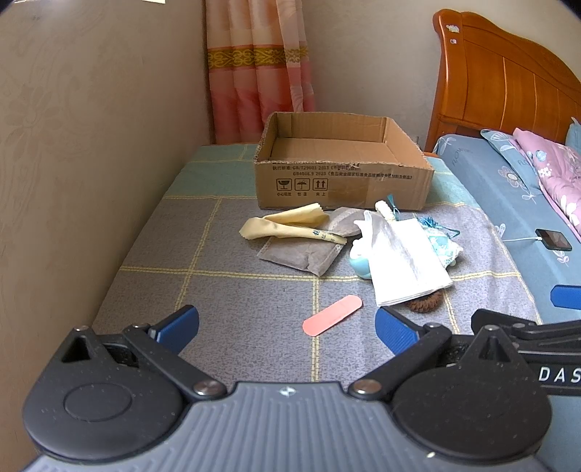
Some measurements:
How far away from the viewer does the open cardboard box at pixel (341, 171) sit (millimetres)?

338

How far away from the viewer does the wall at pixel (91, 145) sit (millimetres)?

251

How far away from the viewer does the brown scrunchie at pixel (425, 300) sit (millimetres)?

253

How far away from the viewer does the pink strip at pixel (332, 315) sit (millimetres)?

259

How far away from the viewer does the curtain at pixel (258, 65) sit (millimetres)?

653

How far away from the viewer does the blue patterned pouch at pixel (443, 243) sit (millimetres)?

298

